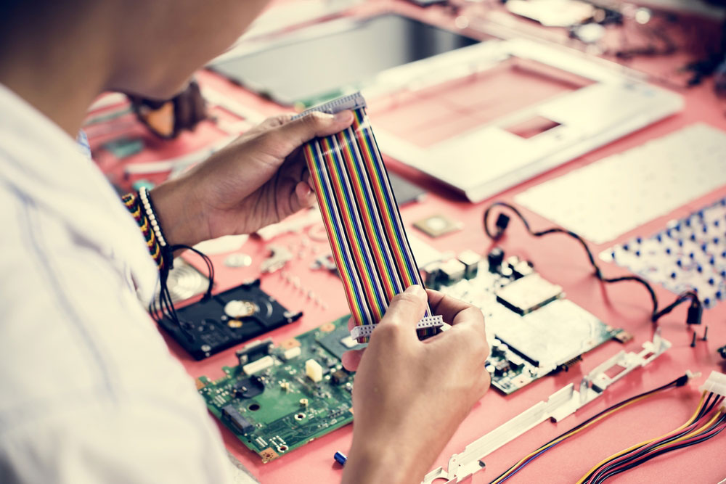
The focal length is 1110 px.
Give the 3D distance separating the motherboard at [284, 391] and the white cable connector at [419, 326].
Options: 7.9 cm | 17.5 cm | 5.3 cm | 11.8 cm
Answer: 11.8 cm
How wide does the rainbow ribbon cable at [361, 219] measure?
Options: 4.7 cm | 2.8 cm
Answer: 4.7 cm
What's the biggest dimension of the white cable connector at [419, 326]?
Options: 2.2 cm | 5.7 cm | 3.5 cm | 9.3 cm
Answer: 5.7 cm
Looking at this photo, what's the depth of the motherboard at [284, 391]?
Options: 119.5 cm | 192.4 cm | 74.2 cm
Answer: 74.2 cm
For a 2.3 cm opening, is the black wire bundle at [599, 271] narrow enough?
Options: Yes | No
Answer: Yes
